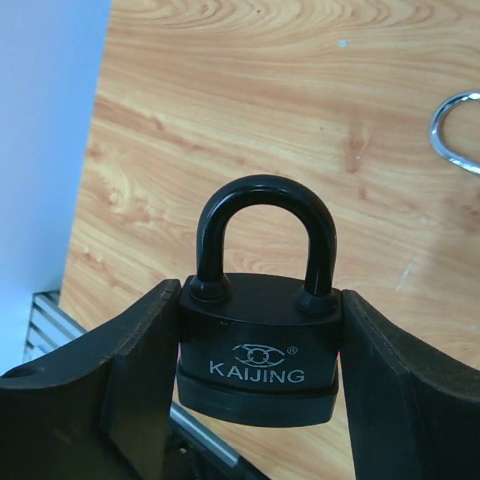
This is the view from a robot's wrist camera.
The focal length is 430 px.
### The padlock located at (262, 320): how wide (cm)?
Just about 5.0 cm.

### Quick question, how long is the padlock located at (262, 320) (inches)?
I'd say 3.0 in.

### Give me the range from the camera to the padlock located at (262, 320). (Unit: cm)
That's 12.6 cm.

